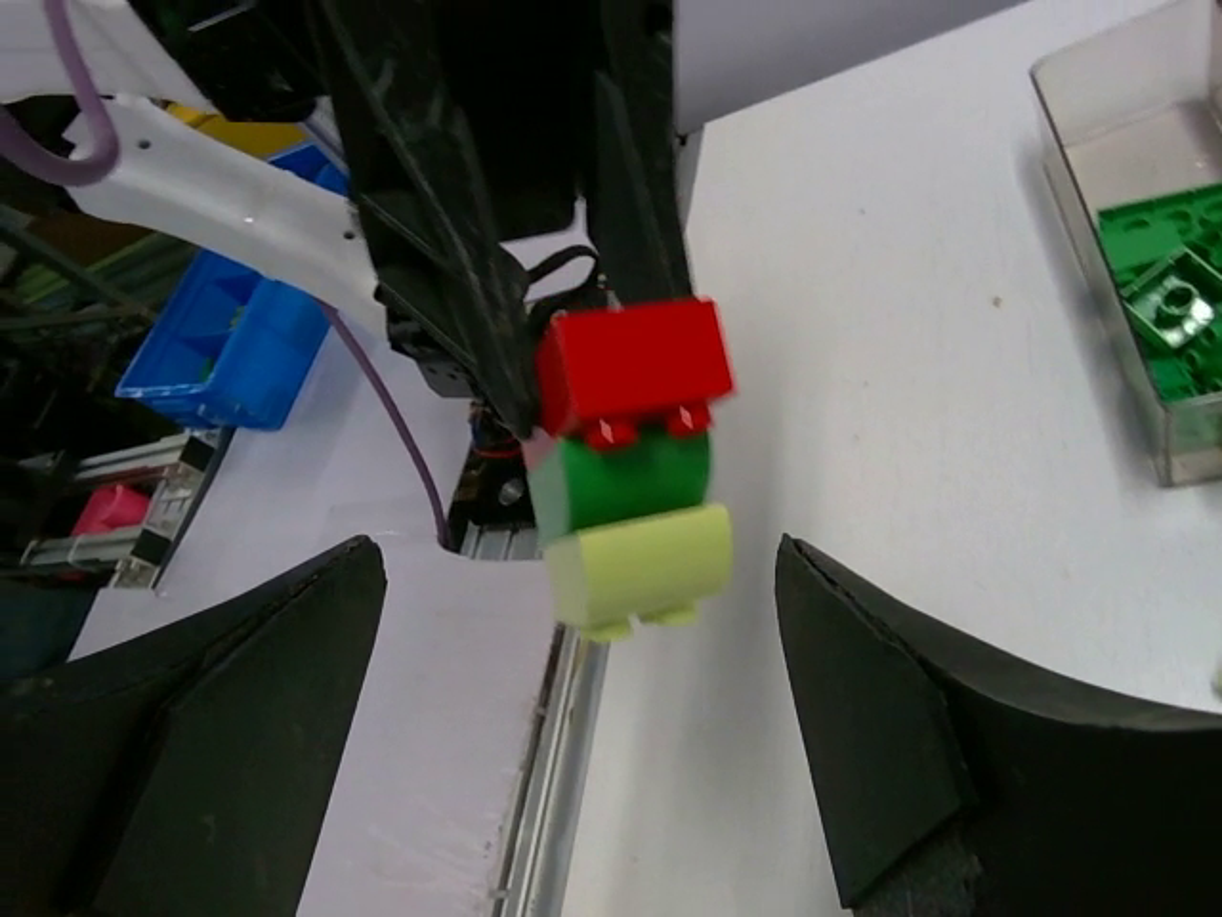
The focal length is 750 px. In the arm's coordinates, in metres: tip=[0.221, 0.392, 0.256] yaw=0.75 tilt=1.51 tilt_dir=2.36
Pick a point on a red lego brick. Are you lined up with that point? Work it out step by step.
Red lego brick: at (617, 371)
Where the gripper would land if lowered vertically: (580, 552)
Error right in the picture ≈ 0.021 m
Error up in the picture ≈ 0.020 m
Picture right, in the arm's axes = (cos(yaw), sin(yaw)) = (cos(0.75), sin(0.75)) = (0.732, 0.682)
Picture up, in the arm's axes = (-sin(yaw), cos(yaw)) = (-0.682, 0.732)
Move = error right × picture right + error up × picture up = 0.021 × (0.732, 0.682) + 0.020 × (-0.682, 0.732) = (0.002, 0.029) m
Goal = tip + move = (0.221, 0.392) + (0.002, 0.029) = (0.223, 0.421) m
Length of the move = √(0.002² + 0.029²) = 0.029 m
Lined up (within 0.02 m)? 0.029 ≥ 0.02, so no
